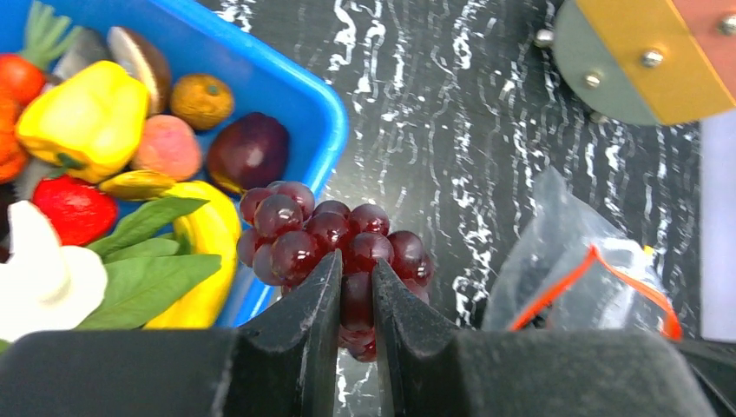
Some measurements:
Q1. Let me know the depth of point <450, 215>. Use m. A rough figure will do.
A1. The camera is 0.49m from point <450, 215>.

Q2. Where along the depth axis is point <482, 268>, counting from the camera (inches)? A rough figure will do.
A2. 20in from the camera.

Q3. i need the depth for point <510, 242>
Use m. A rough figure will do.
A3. 0.53m, roughly.

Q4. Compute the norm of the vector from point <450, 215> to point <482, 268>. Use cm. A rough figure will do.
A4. The distance is about 9cm.

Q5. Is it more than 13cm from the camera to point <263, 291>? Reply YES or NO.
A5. YES.

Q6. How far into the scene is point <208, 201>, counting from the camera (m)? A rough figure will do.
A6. The camera is 0.33m from point <208, 201>.

